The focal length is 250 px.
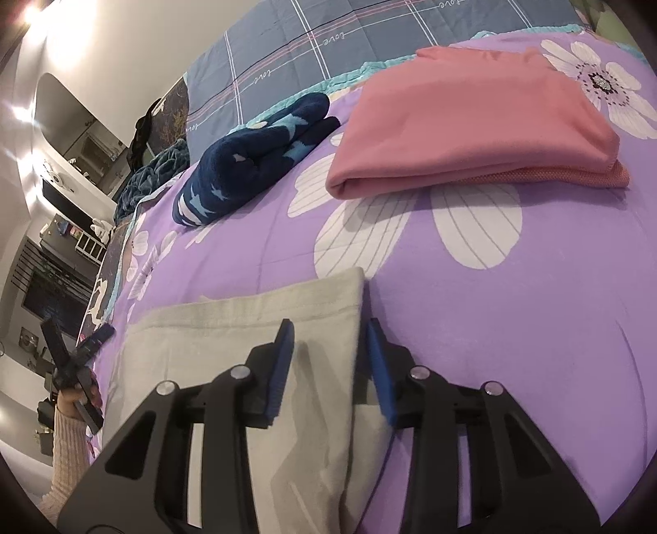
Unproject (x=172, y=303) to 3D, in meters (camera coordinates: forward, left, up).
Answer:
(0.249, 0.181, -0.050)

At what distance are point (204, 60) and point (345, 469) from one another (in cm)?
121.0

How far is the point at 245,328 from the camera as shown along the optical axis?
15.7 centimetres

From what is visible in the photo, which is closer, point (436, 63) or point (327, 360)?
point (327, 360)

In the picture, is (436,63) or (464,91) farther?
(436,63)

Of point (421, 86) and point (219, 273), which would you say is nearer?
point (421, 86)

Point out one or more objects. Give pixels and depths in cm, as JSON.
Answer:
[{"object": "grey garment", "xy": [246, 328], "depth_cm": 15.7}, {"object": "folded pink garment", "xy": [472, 123], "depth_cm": 11.1}, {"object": "purple floral bedspread", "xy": [513, 308], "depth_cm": 8.2}]

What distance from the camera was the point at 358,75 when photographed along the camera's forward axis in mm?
504

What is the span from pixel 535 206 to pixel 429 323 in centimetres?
8.3

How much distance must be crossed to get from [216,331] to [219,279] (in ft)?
0.174

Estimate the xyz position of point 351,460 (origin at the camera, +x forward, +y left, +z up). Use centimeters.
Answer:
(8.2, -1.0, -8.5)

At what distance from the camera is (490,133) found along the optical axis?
0.101 metres

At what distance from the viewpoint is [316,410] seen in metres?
0.101

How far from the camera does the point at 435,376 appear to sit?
0.073 metres

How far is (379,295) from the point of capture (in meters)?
0.121

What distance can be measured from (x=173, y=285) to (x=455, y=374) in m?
0.312

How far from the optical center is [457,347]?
0.088m

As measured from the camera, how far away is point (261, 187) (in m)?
0.260
